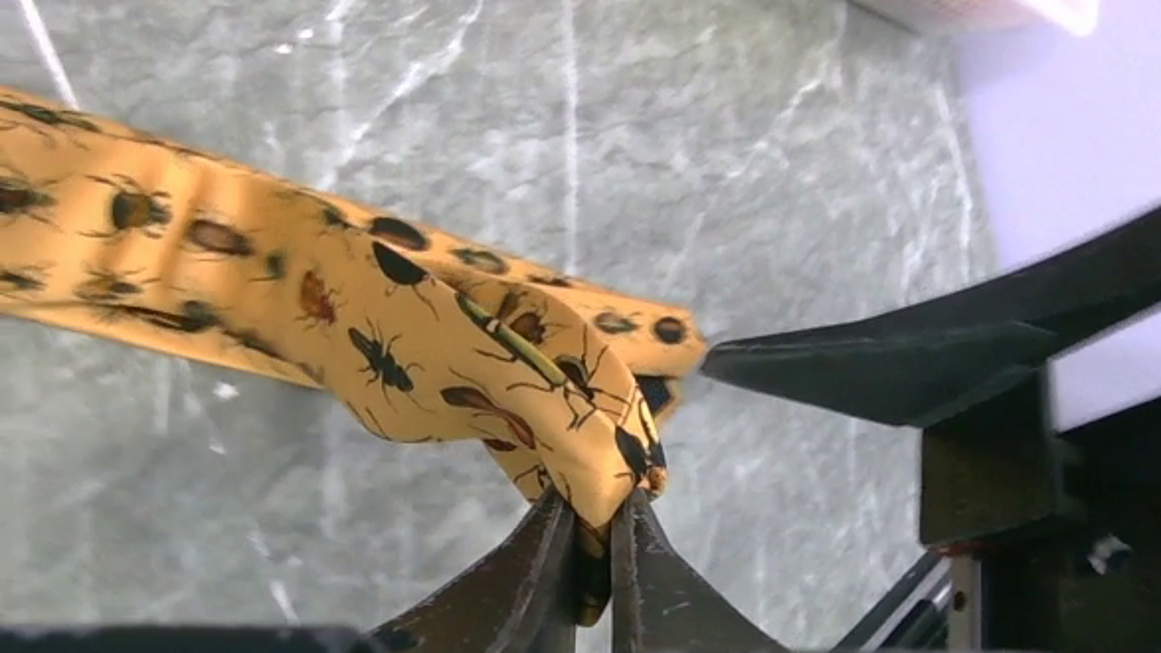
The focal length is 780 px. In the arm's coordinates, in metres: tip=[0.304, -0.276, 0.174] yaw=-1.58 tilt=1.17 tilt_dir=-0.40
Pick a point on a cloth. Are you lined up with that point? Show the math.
Cloth: pixel (147, 242)
Going straight down, the gripper lands at: (309, 503)
Error right in the picture ≈ -0.058 m
Error up in the picture ≈ 0.076 m
Picture right, in the arm's axes = (cos(yaw), sin(yaw)) = (cos(-1.58), sin(-1.58)) = (-0.009, -1.000)
Picture up, in the arm's axes = (-sin(yaw), cos(yaw)) = (1.000, -0.009)
Move = error right × picture right + error up × picture up = -0.058 × (-0.009, -1.000) + 0.076 × (1.000, -0.009) = (0.077, 0.057) m
New position = tip + move = (0.304, -0.276) + (0.077, 0.057) = (0.381, -0.219) m
Distance to move = √(0.077² + 0.057²) = 0.096 m
Lined up (within 0.02 m)? 0.096 ≥ 0.02, so no
